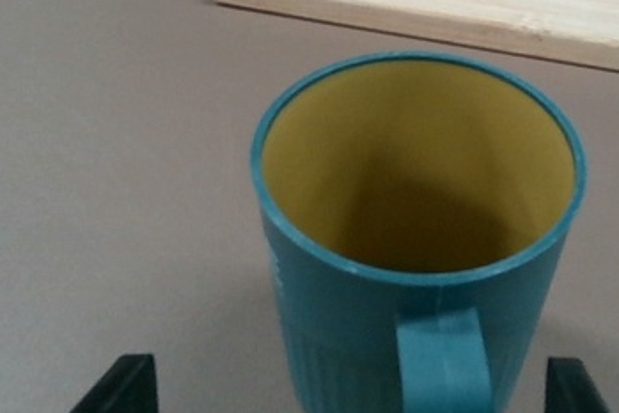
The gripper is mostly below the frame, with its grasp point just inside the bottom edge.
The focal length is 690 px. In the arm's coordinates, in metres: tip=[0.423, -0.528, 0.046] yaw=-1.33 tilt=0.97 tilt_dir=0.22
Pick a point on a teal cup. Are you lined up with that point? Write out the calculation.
Teal cup: pixel (417, 176)
Spot straight below the gripper: (350, 398)
Gap right in the image ≈ 0.018 m
Gap up in the image ≈ 0.082 m
Image right, in the arm's axes = (cos(yaw), sin(yaw)) = (cos(-1.33), sin(-1.33)) = (0.238, -0.971)
Image up, in the arm's axes = (-sin(yaw), cos(yaw)) = (0.971, 0.238)
Move = gap right * image right + gap up * image up = 0.018 * (0.238, -0.971) + 0.082 * (0.971, 0.238) = (0.084, 0.002) m
New position = tip + move = (0.423, -0.528) + (0.084, 0.002) = (0.507, -0.526) m
Length of the move = sqrt(0.084^2 + 0.002^2) = 0.084 m
Lined up (within 0.02 m)? 0.084 >= 0.02, so no
